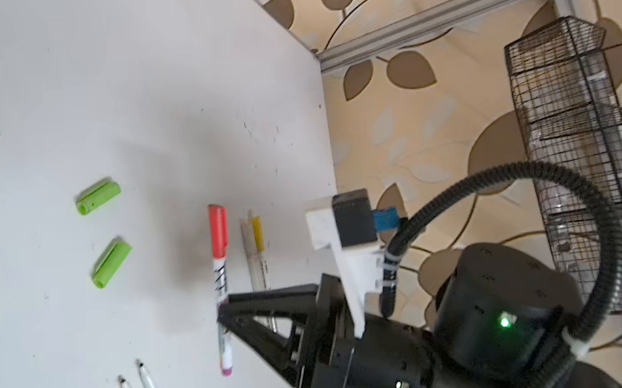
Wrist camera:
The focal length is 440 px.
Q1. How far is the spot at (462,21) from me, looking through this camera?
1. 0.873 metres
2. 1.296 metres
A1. 1

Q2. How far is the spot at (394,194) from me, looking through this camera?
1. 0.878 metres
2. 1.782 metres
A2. 1

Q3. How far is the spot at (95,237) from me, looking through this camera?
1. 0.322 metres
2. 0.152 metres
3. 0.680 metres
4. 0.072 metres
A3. 1

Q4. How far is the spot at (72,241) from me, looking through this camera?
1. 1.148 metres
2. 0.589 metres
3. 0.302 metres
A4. 3

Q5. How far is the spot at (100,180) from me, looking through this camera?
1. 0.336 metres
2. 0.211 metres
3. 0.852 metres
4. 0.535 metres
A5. 1

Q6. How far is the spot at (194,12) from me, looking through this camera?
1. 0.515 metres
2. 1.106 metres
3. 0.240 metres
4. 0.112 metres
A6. 1

